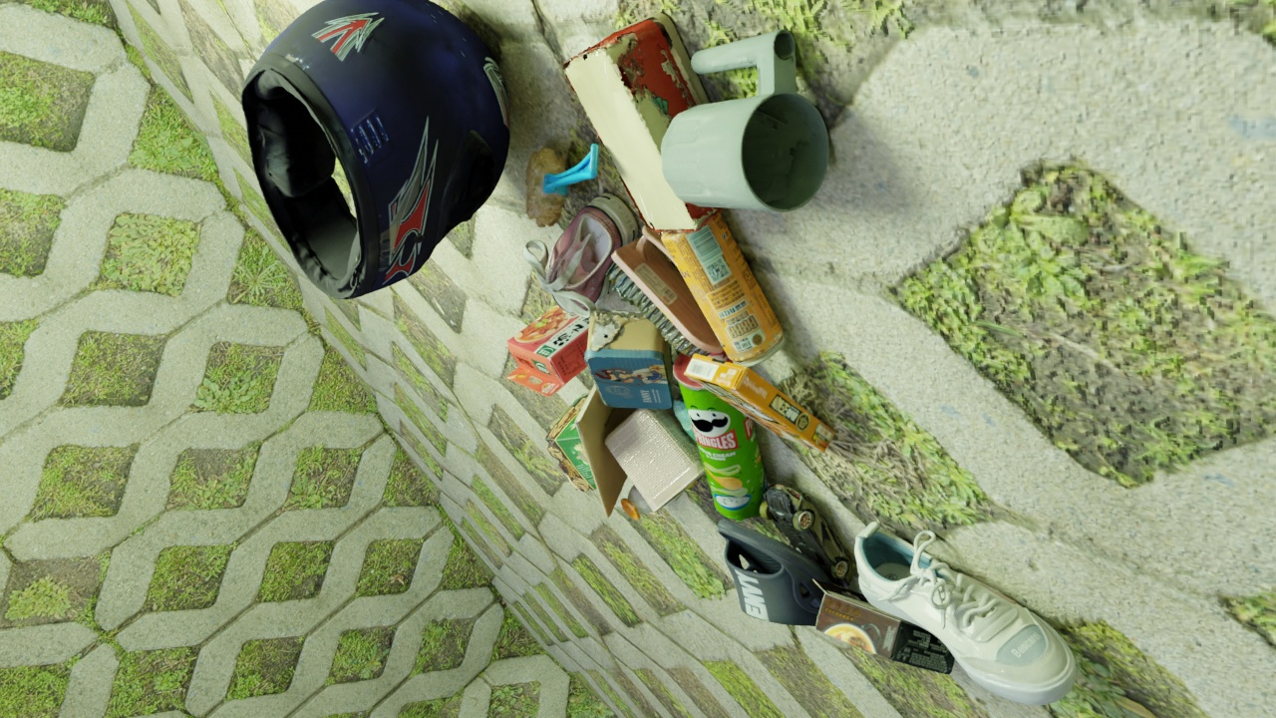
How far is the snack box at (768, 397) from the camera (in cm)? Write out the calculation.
Opposite edges: (694, 356), (829, 445)
Actual size: about 15.8 cm
Apparent size = sqrt((829 - 694)^2 + (445 - 356)^2) = 162 px
Focal length: about 910 px
Depth = focal length * actual size / apparent size = 910 * 15.8 / 162 = 88.8 cm
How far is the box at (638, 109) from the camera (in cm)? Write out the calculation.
Opposite edges: (612, 33), (702, 217)
Actual size: about 17.0 cm
Apparent size = sqrt((702 - 612)^2 + (217 - 33)^2) = 205 px
Depth = focal length * actual size / apparent size = 910 * 17.0 / 205 = 75.5 cm
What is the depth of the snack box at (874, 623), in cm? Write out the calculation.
Opposite edges: (819, 607), (953, 664)
Actual size: about 15.9 cm
Apparent size = sqrt((953 - 819)^2 + (664 - 607)^2) = 146 px
Depth = focal length * actual size / apparent size = 910 * 15.9 / 146 = 99.1 cm
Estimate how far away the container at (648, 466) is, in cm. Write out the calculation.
Opposite edges: (627, 418), (683, 489)
Actual size: about 11.4 cm
Apparent size = sqrt((683 - 627)^2 + (489 - 418)^2) = 90 px
Depth = focal length * actual size / apparent size = 910 * 11.4 / 90 = 115.3 cm
